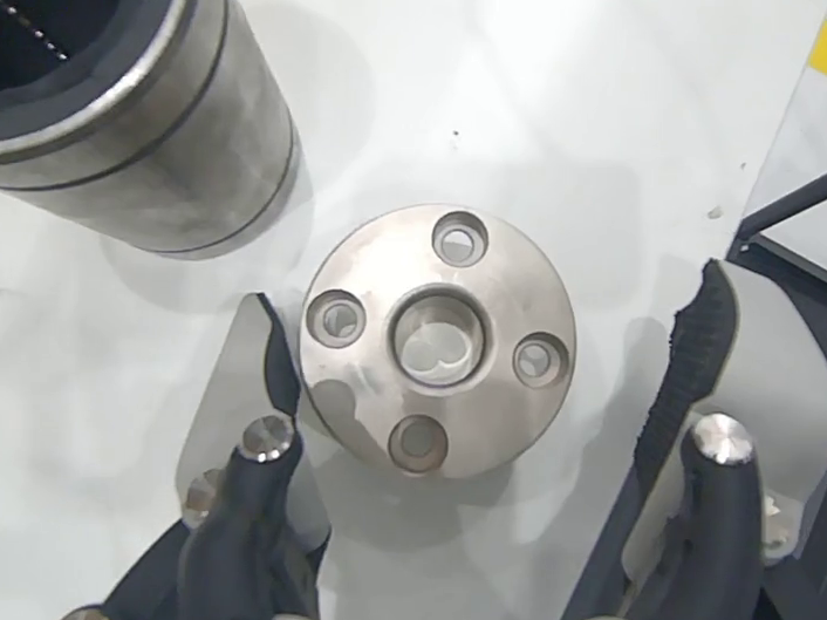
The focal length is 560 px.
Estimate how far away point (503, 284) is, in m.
0.11
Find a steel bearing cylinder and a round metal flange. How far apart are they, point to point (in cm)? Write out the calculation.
Steel bearing cylinder: at (57, 39), depth: about 10.1 cm
Round metal flange: at (437, 343), depth: about 11.3 cm
Difference in the image plane: about 9.1 cm
Depth difference = 11.3 - 10.1 = 1.2 cm
Total distance = sqrt(difference in the image plane^2 + depth difference^2) = sqrt(9.1^2 + 1.2^2) = 9.2 cm
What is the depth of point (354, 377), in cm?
10.7
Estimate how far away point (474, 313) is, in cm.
11.2
